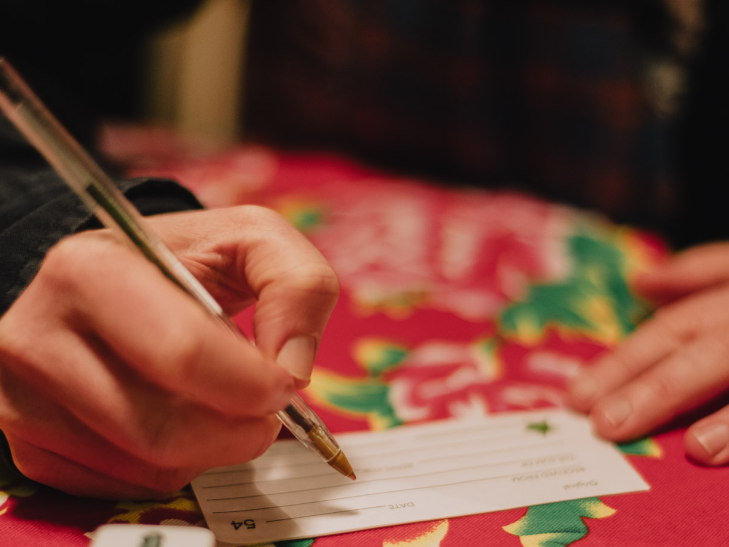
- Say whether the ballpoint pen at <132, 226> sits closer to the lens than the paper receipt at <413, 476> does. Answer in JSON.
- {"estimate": true}
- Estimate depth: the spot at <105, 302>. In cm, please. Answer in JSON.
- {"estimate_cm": 25.8}
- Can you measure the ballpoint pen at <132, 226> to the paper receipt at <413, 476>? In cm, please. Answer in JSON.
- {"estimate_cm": 11.0}
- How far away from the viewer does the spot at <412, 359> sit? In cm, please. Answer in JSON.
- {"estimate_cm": 41.3}
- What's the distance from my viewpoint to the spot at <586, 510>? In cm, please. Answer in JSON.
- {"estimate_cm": 31.5}
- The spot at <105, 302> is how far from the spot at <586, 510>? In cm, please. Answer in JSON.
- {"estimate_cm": 14.6}
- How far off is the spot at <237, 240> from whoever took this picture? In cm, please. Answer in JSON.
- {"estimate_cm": 30.0}
